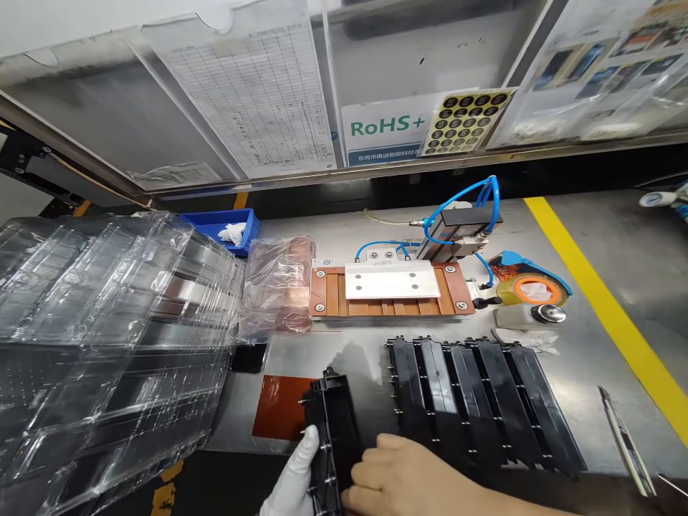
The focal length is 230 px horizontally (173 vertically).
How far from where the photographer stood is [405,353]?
0.404 meters

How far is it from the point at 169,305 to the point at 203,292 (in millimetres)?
75

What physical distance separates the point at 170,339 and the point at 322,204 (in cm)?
157.5

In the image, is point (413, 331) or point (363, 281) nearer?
point (363, 281)

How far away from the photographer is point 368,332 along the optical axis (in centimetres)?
51.1

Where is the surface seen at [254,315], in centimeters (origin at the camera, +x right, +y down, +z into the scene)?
(-18.6, 15.9, 45.6)

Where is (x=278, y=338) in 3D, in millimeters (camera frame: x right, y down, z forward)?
(-151, 248, 515)

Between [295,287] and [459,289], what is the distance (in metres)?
0.345

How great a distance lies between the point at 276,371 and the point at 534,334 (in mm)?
527

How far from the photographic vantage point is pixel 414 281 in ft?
1.421

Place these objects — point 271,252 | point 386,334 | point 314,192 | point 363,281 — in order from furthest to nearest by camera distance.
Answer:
1. point 314,192
2. point 271,252
3. point 386,334
4. point 363,281

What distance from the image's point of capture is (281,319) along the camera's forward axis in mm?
437

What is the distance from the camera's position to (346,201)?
1765mm

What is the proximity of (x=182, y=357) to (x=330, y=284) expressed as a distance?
0.304 metres

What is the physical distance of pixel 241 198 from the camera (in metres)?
1.726

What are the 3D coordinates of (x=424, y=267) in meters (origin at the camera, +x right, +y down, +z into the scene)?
(0.154, 0.023, 0.450)

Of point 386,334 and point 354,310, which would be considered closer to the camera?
point 354,310

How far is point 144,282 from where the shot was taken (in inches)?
12.70

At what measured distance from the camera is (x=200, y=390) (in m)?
0.389

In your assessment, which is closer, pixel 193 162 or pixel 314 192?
pixel 193 162

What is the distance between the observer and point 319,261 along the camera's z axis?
22.46 inches

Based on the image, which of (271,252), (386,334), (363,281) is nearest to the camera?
(363,281)

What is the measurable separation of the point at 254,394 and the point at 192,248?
0.418 m
